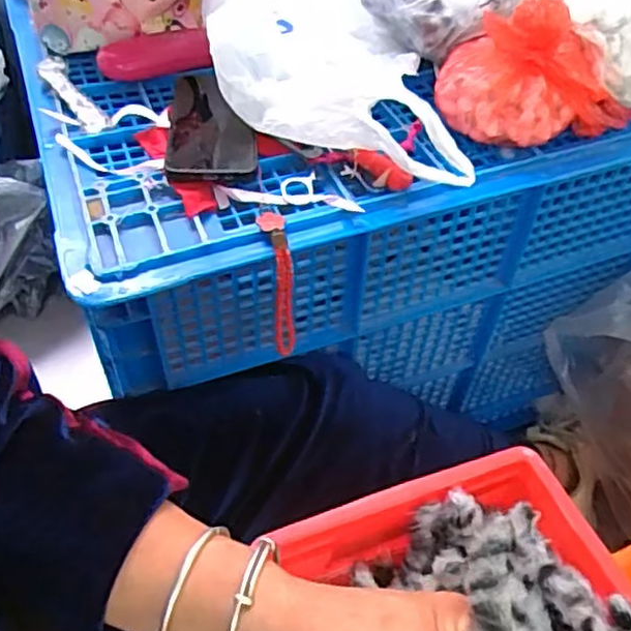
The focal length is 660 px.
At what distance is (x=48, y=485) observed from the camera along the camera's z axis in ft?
1.10

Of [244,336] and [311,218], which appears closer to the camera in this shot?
[311,218]

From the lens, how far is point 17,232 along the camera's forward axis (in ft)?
3.22

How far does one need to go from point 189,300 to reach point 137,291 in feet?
0.19

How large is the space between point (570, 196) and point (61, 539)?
0.53 m

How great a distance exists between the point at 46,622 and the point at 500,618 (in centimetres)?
24.3

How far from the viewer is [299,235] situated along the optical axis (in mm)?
536

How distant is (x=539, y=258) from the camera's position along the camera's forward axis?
2.279ft

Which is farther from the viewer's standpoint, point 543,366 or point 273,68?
point 543,366

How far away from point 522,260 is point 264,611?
0.49 meters

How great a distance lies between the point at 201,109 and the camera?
760mm

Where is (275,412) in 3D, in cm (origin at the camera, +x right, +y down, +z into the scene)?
(-3.8, 8.6, 60.7)

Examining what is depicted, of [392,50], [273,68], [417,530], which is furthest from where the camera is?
[392,50]

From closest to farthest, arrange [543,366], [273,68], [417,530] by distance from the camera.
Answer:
[417,530]
[273,68]
[543,366]

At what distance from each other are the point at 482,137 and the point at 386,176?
0.10 meters

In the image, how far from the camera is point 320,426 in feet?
2.02

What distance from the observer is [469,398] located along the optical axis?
88.1 cm

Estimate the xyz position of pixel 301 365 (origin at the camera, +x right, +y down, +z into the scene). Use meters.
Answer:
(-0.015, 0.046, 0.629)

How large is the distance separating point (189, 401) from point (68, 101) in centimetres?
31.4

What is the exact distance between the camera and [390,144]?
549 millimetres

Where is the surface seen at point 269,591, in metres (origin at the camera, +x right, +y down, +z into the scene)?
(-0.022, 0.124, 0.307)

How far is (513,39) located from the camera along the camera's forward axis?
1.866 feet

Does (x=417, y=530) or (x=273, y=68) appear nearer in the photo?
(x=417, y=530)
